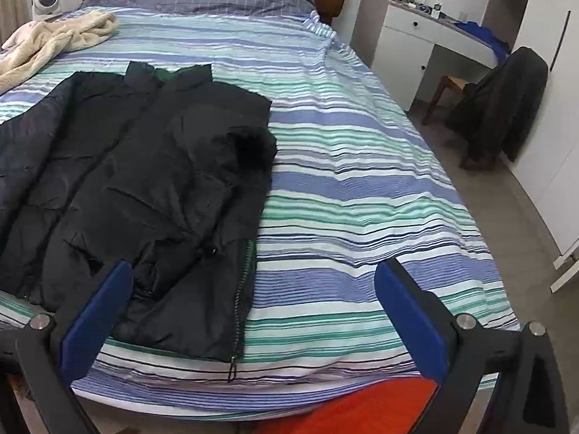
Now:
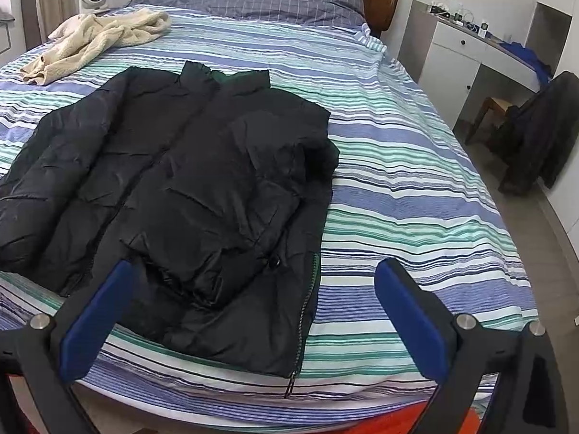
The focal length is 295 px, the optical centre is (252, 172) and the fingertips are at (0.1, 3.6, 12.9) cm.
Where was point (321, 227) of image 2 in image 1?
[258, 214]
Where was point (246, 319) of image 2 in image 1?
[182, 307]
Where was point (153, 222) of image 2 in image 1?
[94, 221]
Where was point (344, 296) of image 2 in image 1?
[285, 279]
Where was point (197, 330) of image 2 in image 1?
[139, 321]
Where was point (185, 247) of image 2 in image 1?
[125, 242]
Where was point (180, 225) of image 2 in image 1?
[117, 221]
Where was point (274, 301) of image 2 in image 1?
[210, 289]
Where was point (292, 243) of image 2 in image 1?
[226, 231]
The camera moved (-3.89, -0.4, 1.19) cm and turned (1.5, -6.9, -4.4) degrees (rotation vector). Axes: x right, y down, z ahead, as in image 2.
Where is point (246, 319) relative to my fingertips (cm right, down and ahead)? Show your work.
In image 1: (182, 307)
Lens distortion: too large to triangulate
Depth by eye ≈ 24.6 cm
Right of the camera ≈ -0.5 cm
Down from the camera ≈ 13.4 cm
From the fingertips = (right, down, depth) - fingertips = (-0.5, 13.4, 24.6) - (0.1, 3.6, 12.9) = (-0.6, 9.8, 11.7) cm
Between the fingers? no
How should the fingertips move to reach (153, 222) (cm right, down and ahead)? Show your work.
In image 1: (94, 221)
Lens distortion: too large to triangulate
Depth by eye ≈ 27.4 cm
Right of the camera ≈ -9.7 cm
Down from the camera ≈ 4.9 cm
From the fingertips = (right, down, depth) - fingertips = (-9.7, 4.9, 27.4) - (0.1, 3.6, 12.9) = (-9.8, 1.3, 14.5) cm
Between the fingers? no
